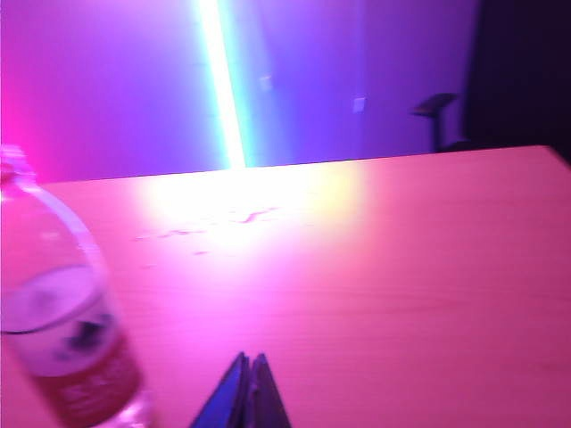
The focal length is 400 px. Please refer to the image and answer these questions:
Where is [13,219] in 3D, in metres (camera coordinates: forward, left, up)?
(0.230, 0.156, -0.004)

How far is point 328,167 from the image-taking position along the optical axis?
0.733 m

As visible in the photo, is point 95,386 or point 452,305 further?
point 452,305

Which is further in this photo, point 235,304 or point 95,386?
point 235,304

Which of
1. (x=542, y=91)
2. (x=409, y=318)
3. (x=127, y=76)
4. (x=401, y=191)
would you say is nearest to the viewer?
(x=409, y=318)

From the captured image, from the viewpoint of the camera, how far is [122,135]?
1.979 metres

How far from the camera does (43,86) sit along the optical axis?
74.65 inches

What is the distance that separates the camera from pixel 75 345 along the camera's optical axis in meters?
0.248

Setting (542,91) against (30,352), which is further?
(542,91)

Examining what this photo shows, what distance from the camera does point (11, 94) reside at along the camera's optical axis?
1920 mm

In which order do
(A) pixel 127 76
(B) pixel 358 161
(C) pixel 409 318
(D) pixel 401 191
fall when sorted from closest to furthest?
(C) pixel 409 318 → (D) pixel 401 191 → (B) pixel 358 161 → (A) pixel 127 76

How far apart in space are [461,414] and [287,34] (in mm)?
1720

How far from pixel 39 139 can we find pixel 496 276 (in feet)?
7.228

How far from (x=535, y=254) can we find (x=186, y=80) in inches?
66.50

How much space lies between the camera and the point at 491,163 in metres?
0.657

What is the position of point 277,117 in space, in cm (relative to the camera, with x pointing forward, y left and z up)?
(197.0, 6.6, 46.4)

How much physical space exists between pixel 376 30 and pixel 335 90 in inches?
11.71

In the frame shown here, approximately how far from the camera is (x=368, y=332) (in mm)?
372

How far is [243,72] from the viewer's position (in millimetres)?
1864

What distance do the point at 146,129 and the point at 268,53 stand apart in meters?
0.682

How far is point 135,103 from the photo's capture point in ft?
6.227

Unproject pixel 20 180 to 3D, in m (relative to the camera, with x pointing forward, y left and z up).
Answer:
(0.230, 0.153, 0.018)

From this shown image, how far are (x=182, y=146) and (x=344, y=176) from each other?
57.06 inches
